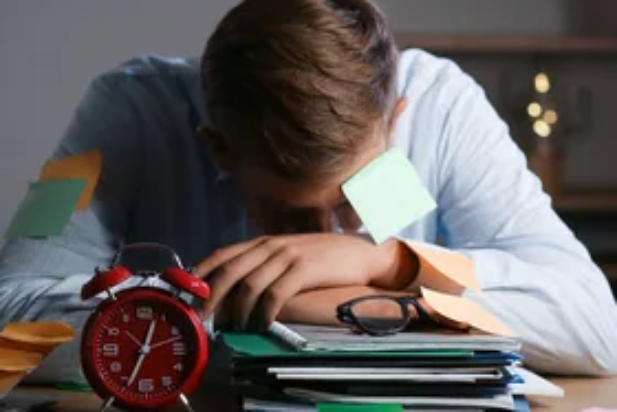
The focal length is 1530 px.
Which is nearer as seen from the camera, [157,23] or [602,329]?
[602,329]

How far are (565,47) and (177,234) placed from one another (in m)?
1.91

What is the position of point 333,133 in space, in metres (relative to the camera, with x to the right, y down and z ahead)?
(0.03, -0.08, 1.59)

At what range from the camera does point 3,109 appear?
4039mm

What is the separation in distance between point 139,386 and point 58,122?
9.20ft

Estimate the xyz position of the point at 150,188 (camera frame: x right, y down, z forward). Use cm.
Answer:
(-21, -2, 202)

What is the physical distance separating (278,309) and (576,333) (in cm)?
36

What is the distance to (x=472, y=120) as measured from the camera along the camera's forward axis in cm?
201

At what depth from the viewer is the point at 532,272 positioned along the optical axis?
65.8 inches

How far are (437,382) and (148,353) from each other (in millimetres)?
245

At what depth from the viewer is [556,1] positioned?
157 inches

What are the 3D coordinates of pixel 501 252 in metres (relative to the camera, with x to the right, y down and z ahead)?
(0.22, 0.05, 1.73)

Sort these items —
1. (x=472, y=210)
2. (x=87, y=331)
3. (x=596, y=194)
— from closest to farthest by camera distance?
(x=87, y=331)
(x=472, y=210)
(x=596, y=194)

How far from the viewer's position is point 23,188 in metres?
4.06

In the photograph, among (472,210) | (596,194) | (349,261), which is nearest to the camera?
(349,261)

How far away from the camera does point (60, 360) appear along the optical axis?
1462 millimetres

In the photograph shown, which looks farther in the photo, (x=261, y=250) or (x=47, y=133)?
(x=47, y=133)

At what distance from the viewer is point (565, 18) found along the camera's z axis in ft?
13.1

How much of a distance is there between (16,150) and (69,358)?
105 inches

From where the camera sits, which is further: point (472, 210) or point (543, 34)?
point (543, 34)

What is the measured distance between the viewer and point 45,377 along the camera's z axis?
1.48 metres

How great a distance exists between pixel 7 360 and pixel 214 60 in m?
0.47

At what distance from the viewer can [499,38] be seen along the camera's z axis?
12.4 feet
